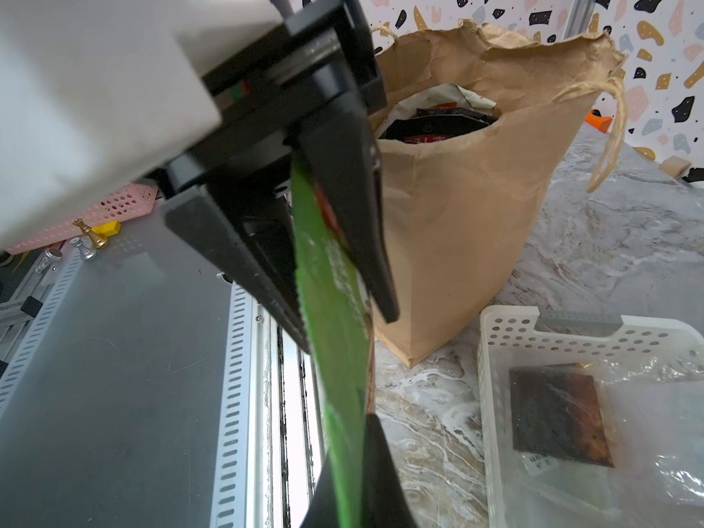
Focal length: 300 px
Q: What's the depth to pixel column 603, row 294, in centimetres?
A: Looks like 41.4 centimetres.
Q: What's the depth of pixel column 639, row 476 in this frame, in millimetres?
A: Around 252 millimetres.
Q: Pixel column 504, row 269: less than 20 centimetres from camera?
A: No
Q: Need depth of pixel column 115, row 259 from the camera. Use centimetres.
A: Estimated at 62.9 centimetres.
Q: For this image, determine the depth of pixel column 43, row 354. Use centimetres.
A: It's 50.4 centimetres away.
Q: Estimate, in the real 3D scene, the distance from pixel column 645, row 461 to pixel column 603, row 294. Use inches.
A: About 8.9 inches apart.
